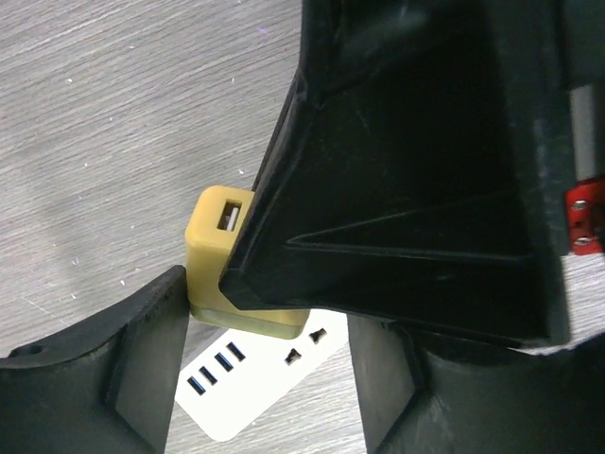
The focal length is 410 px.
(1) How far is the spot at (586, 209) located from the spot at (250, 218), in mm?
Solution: approximately 61 millimeters
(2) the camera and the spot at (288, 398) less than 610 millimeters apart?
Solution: yes
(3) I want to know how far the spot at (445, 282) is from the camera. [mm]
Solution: approximately 85 millimeters
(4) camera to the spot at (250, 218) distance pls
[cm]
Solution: approximately 9.0 centimeters
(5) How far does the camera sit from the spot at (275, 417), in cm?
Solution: approximately 26.3 centimeters
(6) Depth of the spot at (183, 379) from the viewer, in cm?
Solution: approximately 22.8 centimeters
